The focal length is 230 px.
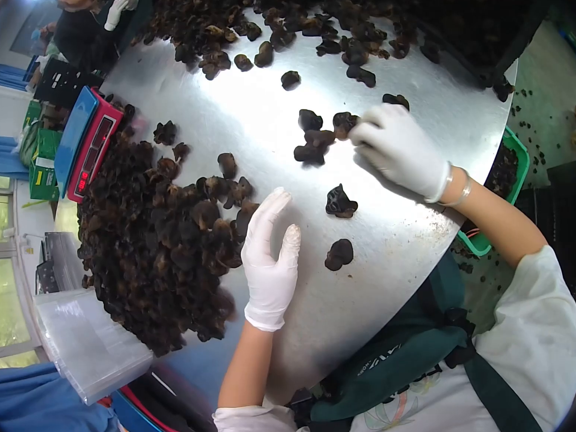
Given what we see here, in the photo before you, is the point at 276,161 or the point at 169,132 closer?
the point at 276,161

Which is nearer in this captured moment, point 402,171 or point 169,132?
point 402,171

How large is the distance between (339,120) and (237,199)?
18.4cm

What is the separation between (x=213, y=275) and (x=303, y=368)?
8.63 inches

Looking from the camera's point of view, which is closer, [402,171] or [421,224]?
[402,171]

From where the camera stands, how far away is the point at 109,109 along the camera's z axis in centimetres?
40.0

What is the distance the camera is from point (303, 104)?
326mm

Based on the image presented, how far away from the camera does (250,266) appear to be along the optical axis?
0.24m

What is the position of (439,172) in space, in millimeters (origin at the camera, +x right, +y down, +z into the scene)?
(174, -51, 217)

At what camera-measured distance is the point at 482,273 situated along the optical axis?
866mm

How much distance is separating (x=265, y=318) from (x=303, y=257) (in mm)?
105

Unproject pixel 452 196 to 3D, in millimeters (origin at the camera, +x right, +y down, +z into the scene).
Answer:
(196, -24, 218)

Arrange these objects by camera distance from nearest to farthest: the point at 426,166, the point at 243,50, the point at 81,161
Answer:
the point at 426,166 → the point at 243,50 → the point at 81,161

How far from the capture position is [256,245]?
0.24 metres

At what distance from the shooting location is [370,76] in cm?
29.2

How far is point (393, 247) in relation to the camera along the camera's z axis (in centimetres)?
28.2

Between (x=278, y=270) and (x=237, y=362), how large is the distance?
15.7 centimetres

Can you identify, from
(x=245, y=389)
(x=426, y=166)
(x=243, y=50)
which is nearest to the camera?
(x=426, y=166)

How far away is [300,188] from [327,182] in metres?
0.04

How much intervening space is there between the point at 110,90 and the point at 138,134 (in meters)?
0.35

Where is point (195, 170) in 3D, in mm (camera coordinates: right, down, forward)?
(-163, -80, 373)

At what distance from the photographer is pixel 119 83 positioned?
491mm

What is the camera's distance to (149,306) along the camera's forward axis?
14.30 inches
